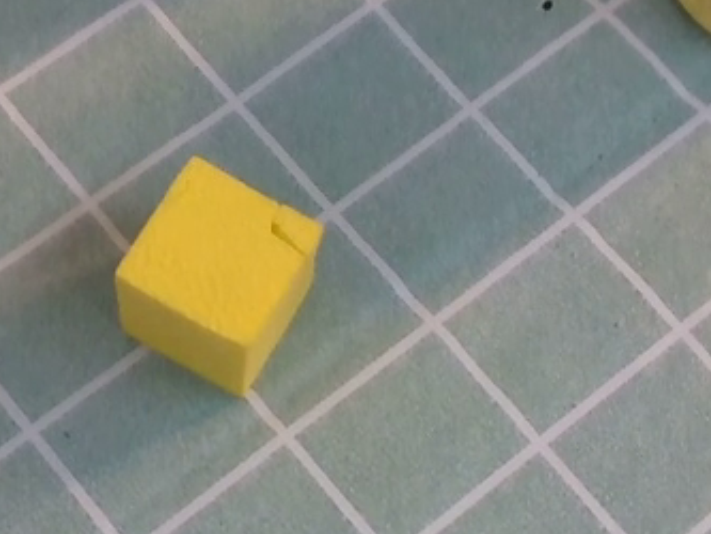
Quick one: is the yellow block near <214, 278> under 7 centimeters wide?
yes
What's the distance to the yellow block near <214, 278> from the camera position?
Approximately 30 centimeters.
